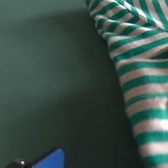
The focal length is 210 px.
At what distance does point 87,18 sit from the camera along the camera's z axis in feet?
1.07

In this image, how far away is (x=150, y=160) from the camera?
139mm

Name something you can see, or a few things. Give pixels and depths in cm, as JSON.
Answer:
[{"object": "green bench", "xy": [34, 71], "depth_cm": 26.4}]

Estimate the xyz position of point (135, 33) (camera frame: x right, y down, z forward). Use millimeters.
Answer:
(61, -63, 248)

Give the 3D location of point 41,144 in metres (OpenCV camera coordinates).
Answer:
(-0.043, 0.057, 0.195)

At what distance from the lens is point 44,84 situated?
245 mm

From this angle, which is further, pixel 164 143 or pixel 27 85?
pixel 27 85

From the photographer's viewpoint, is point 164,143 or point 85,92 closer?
point 164,143

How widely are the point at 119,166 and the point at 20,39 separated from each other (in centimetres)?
24.3

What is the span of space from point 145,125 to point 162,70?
0.187ft

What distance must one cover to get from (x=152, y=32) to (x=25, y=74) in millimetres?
165

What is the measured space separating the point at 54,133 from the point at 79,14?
212 millimetres

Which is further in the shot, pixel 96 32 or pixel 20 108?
pixel 96 32

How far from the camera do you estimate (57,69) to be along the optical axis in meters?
0.26

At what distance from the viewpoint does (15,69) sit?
0.896 feet

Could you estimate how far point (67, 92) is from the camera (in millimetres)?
232

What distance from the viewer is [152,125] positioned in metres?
0.15

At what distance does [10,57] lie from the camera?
293 millimetres
